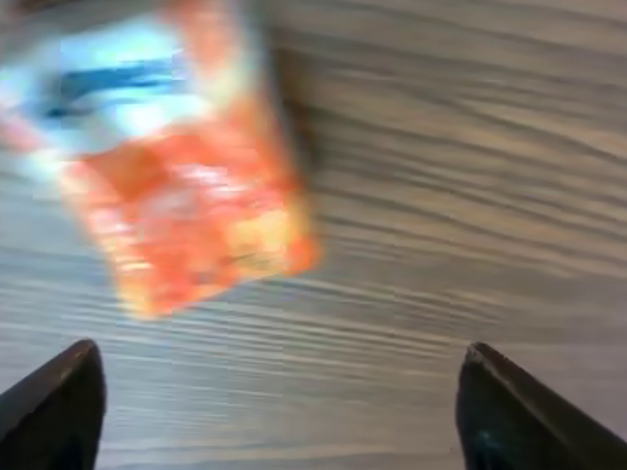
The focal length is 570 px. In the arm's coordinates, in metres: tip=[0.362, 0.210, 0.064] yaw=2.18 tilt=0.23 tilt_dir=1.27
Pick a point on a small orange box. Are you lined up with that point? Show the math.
Small orange box: at (164, 144)
Going straight down, the gripper lands at: (254, 228)
Gap right in the image ≈ -0.018 m
Gap up in the image ≈ 0.022 m
Image right, in the arm's axes = (cos(yaw), sin(yaw)) = (cos(2.18), sin(2.18)) = (-0.572, 0.820)
Image up, in the arm's axes = (-sin(yaw), cos(yaw)) = (-0.820, -0.572)
Move = gap right × image right + gap up × image up = -0.018 × (-0.572, 0.820) + 0.022 × (-0.820, -0.572) = (-0.008, -0.027) m
New position = tip + move = (0.362, 0.210) + (-0.008, -0.027) = (0.354, 0.183) m
Distance to move = √((-0.008)² + (-0.027)²) = 0.028 m
Lined up (within 0.02 m)? 0.028 ≥ 0.02, so no
